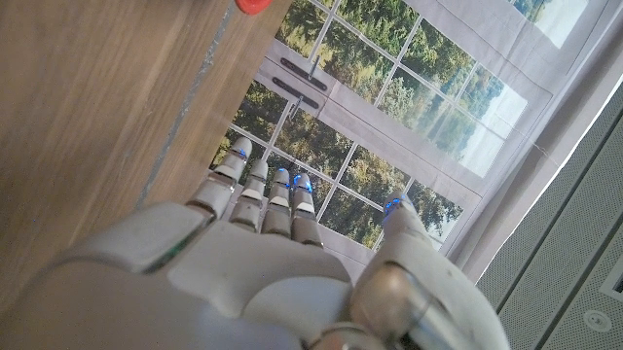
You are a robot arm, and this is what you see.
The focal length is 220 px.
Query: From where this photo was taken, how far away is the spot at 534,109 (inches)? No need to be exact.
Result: approximately 24 in
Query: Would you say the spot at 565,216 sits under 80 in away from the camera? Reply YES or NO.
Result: YES
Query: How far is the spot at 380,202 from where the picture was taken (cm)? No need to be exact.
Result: approximately 62 cm
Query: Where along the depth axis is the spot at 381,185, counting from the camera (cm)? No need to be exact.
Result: approximately 61 cm
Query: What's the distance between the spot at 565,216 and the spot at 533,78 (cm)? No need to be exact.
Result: approximately 89 cm
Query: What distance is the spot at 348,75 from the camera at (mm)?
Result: approximately 544 mm
